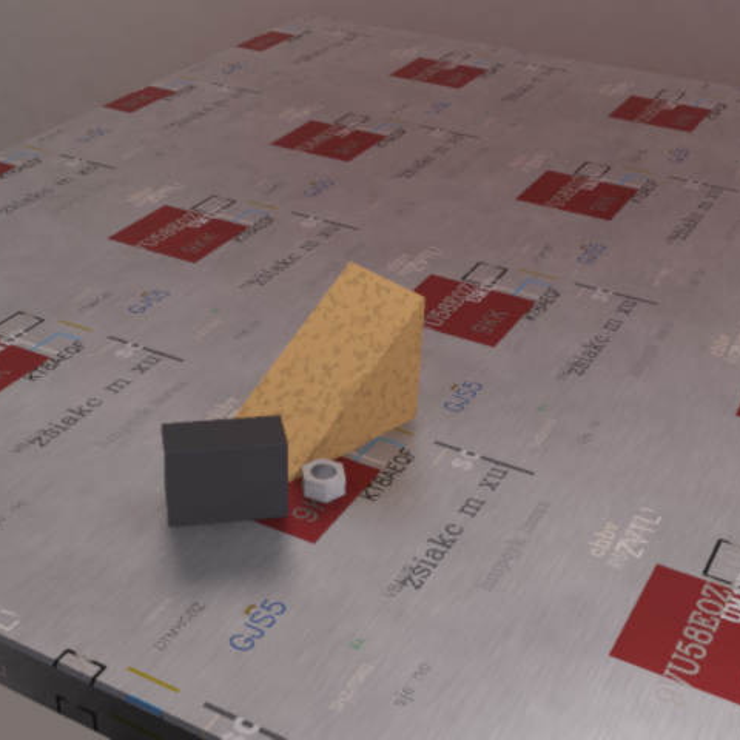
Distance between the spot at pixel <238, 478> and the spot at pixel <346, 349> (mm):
100
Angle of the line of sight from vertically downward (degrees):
59
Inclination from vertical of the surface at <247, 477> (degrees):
0
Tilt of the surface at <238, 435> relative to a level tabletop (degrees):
0
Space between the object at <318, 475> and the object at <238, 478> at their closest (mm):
10
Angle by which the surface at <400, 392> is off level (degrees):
90
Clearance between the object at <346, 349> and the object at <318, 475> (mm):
4
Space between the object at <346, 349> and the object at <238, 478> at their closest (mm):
6
